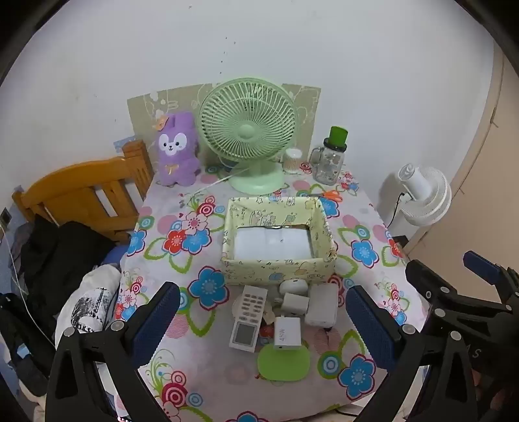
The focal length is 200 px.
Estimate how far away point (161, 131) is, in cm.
47.6
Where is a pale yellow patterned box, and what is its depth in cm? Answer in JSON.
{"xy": [301, 210], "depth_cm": 42.9}
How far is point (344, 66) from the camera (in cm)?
42.5
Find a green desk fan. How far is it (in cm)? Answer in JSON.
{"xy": [246, 120], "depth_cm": 35.2}
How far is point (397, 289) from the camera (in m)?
0.38
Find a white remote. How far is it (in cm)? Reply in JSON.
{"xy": [246, 330], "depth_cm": 30.2}
